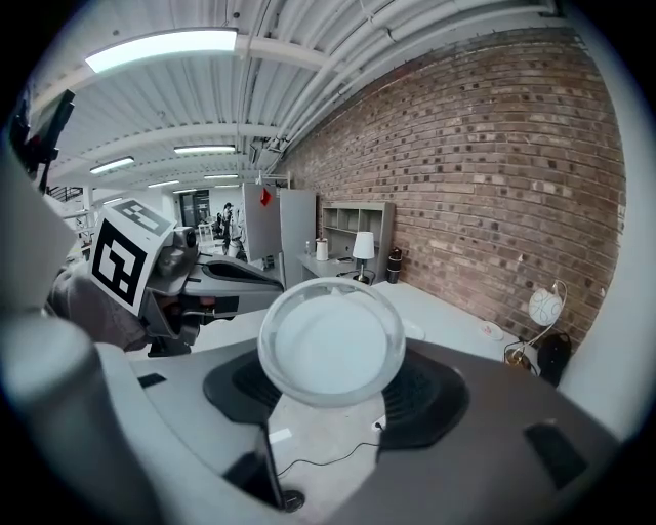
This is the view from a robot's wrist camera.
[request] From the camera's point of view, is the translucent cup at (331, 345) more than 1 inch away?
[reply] yes
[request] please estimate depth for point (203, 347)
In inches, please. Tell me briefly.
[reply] The distance between the lens and point (203, 347) is 24.5 inches.
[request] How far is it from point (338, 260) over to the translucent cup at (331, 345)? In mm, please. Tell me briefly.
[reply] distance from point (338, 260) to the translucent cup at (331, 345) is roughly 1521 millimetres
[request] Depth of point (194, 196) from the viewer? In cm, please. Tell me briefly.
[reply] From where the picture was taken, point (194, 196) is about 397.2 centimetres away.
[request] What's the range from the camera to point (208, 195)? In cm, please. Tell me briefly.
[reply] The distance from the camera to point (208, 195) is 420.5 centimetres.
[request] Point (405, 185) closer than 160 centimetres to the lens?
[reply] yes
